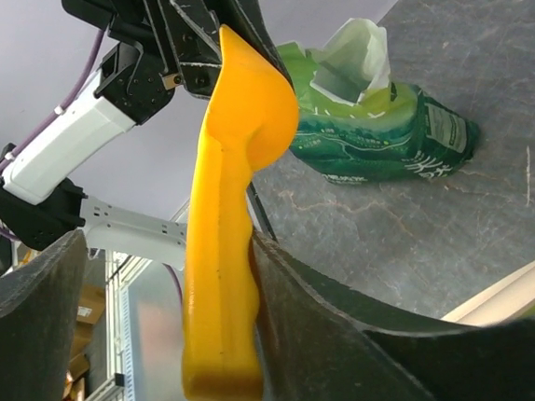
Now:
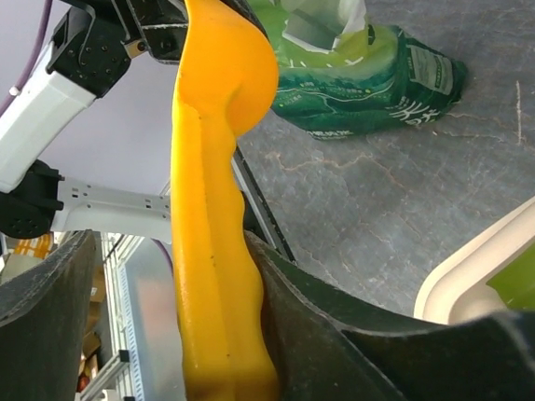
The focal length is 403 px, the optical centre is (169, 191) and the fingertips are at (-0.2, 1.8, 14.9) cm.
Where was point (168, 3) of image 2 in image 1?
[205, 44]
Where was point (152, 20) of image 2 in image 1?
[190, 58]
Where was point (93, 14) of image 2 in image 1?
[141, 50]
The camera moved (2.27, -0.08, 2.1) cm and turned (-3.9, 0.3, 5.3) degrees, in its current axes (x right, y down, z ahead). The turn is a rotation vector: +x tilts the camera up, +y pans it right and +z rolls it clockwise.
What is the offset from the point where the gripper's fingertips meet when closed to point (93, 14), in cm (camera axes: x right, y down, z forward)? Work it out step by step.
In image 1: (141, 50)
Lens distortion: small
Corrected for the turn = (141, 50) rotated by (3.9, -0.3, -5.3) degrees = (124, 22)
Disparity in x = 124 − 93 = 31 px
Pixels from centre = 124 − 169 = -45 px
Depth = (focal length × move right − pixels from centre × move ahead) ÷ disparity = (403 × 2.27 − (-45) × 2.1) ÷ 31 = (914.81 − (-94.5)) ÷ 31 = 1009.31 ÷ 31 = 32.6 cm
Right of the camera = (x − centre x) × depth ÷ focal length = (93 − 169) × 32.6 ÷ 403 = -6.1 cm
Down from the camera = (y − centre y) × depth ÷ focal length = (14 − 191) × 32.6 ÷ 403 = -14.3 cm
Offset = (right, down, depth) − fingertips = (-6.1, -14.3, 32.6) − (-0.2, 1.8, 14.9) = (-5.9, -16.1, 17.7) cm
Would closing now pinch that exact spot? no
